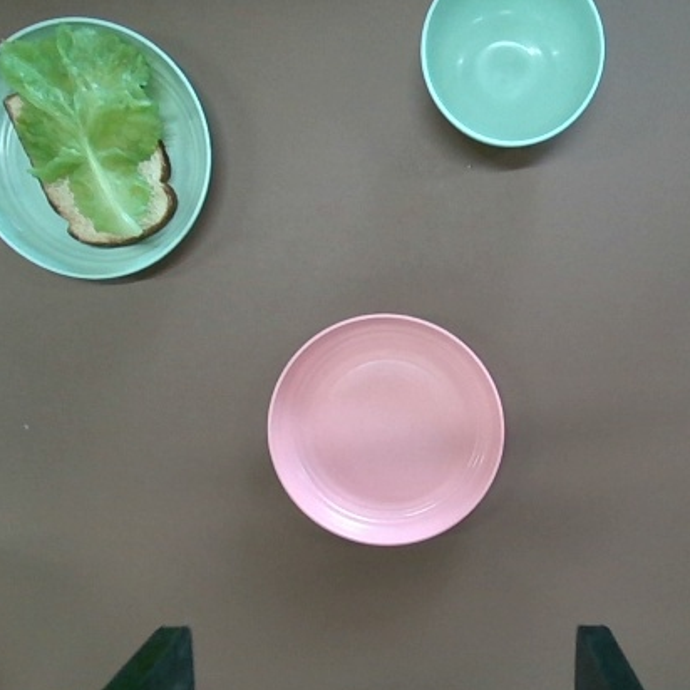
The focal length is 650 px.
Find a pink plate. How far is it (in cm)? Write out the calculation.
Pixel: (386, 417)
Edge pixels: (268, 430), (503, 430)
Apparent size = 503 - 268 = 235 px
Actual size ≈ 19.7 cm
Depth = focal length · actual size / apparent size = 650 · 19.7 / 235 = 54.5 cm
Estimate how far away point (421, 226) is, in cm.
54.4
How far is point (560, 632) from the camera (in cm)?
59.3
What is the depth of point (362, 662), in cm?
60.0
